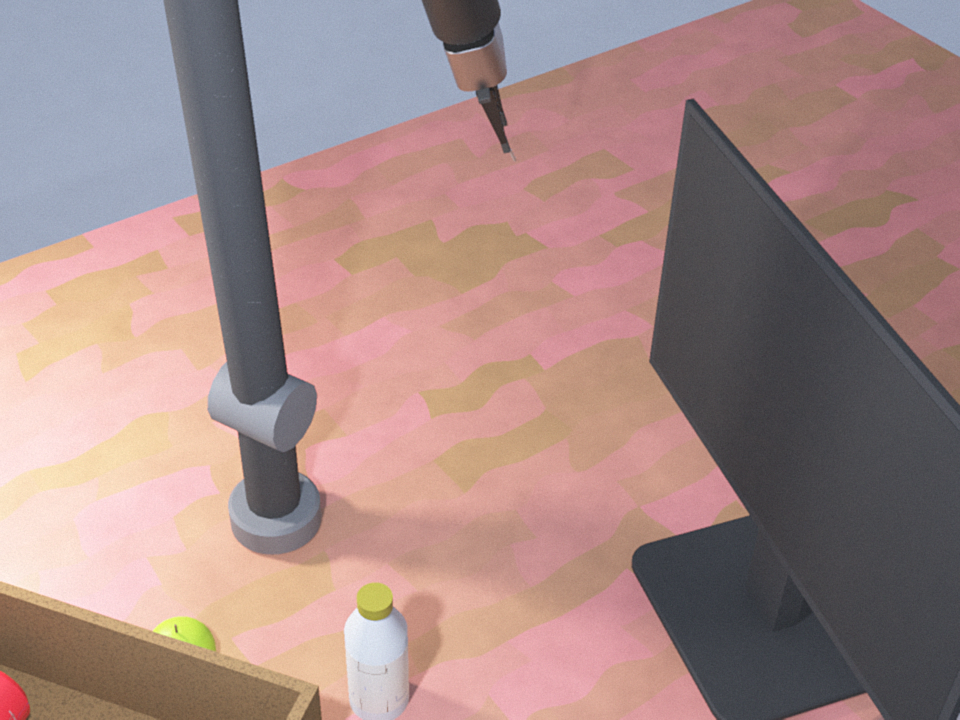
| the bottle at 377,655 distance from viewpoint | 116.9 cm |
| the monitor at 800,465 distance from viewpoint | 116.1 cm |
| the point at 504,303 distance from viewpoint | 166.4 cm |
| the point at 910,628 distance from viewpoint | 105.0 cm |
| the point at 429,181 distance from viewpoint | 184.4 cm |
